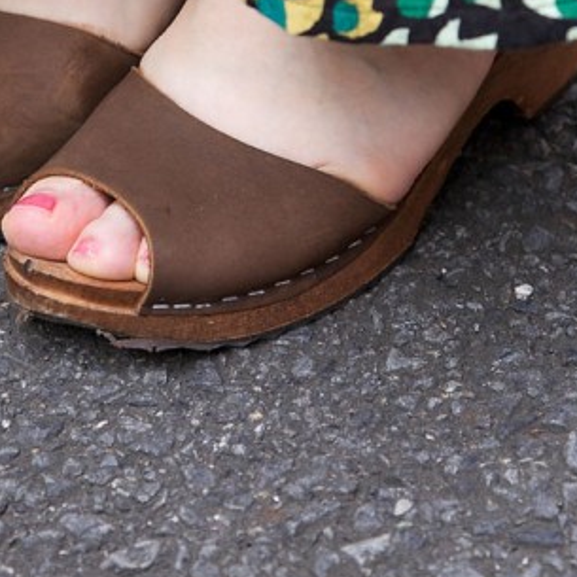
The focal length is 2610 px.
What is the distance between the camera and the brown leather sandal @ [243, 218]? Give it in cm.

The depth is 87.3 centimetres.

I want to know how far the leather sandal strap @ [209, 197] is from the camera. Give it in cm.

It's roughly 87.4 centimetres from the lens.

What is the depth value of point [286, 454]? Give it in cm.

Approximately 83.8 centimetres.

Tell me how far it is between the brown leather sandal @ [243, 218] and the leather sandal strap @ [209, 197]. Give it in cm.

About 1.3 centimetres, straight-line.

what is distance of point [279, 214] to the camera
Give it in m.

About 0.876 metres.

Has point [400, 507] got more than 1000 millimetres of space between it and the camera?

No.

